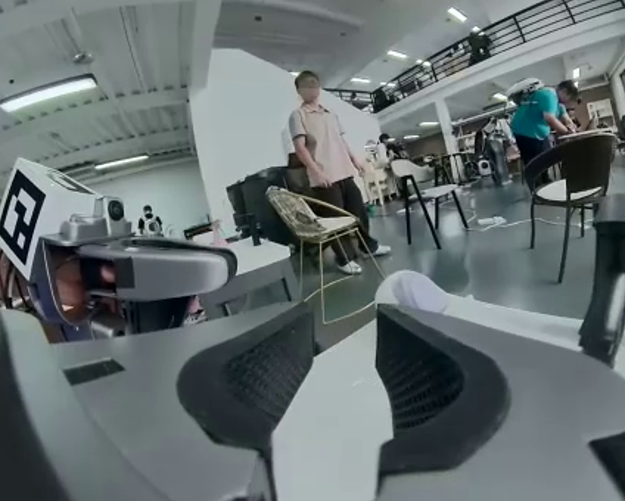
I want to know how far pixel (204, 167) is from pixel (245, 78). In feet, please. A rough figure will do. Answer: About 6 feet.
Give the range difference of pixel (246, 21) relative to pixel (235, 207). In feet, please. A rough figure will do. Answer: About 4 feet.
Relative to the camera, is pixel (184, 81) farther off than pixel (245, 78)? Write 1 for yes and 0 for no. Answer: 0
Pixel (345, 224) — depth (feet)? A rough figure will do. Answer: About 4 feet.
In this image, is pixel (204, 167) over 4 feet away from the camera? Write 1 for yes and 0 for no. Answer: 1
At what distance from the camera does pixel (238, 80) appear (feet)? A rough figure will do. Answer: About 10 feet.
